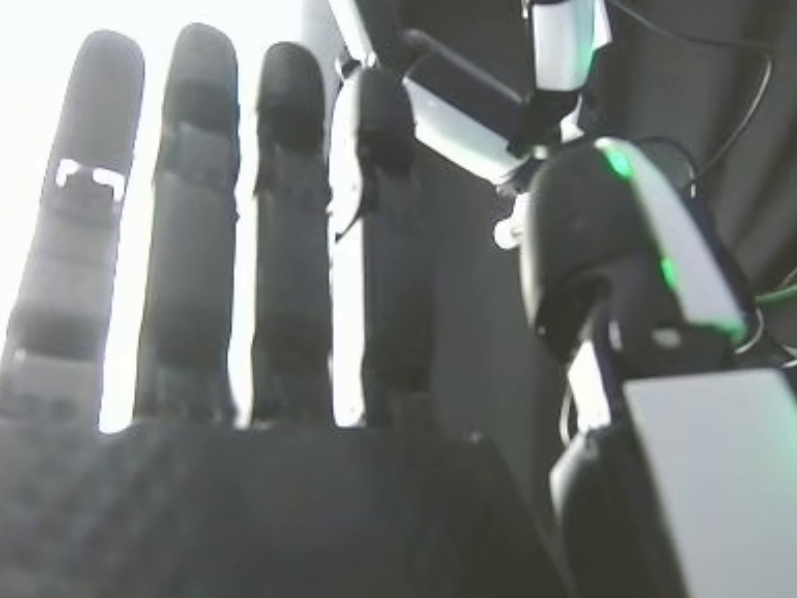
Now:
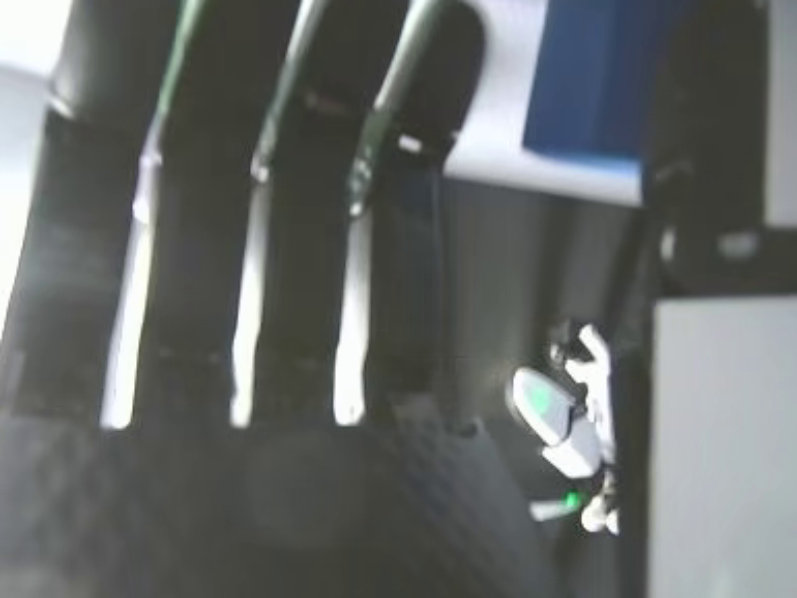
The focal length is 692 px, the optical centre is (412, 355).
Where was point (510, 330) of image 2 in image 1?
[684, 131]
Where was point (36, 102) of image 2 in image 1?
out of view
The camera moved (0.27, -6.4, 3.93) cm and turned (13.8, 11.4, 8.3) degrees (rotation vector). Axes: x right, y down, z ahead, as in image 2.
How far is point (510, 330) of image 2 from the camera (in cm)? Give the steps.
Same point in image 1: (684, 131)
Lens distortion: small
Corrected for the turn = (684, 131) rotated by (-13.8, -11.4, -8.3) degrees = (506, 288)
Disparity in y = 288 − 330 = -42 px
Pixels from centre = 288 − 355 = -67 px
Depth = (focal length × move down − pixels from centre × move ahead) ÷ disparity = (692 × (-6.4) − (-67) × 3.93) ÷ (-42) = (-4428.8 − (-263.31)) ÷ (-42) = -4165.49 ÷ (-42) = 99.2 cm
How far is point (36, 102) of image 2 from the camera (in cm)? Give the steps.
Same point in image 1: out of view, so can't triangulate
Estimated depth ≈ 55.6 cm
